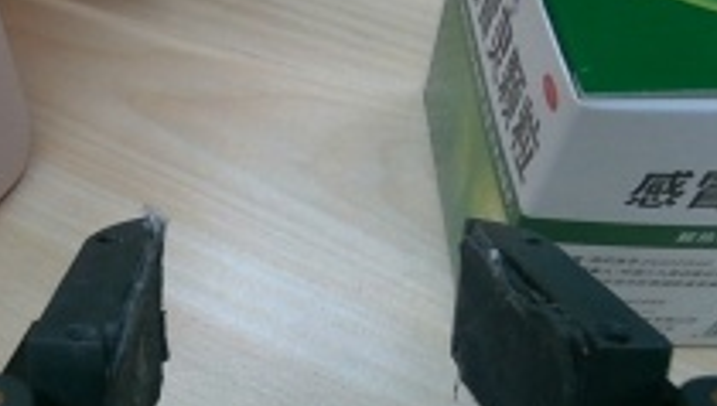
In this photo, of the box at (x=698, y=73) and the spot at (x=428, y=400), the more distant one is the spot at (x=428, y=400).
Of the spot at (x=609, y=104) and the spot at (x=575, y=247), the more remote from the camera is the spot at (x=575, y=247).
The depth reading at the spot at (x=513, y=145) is 143 mm.
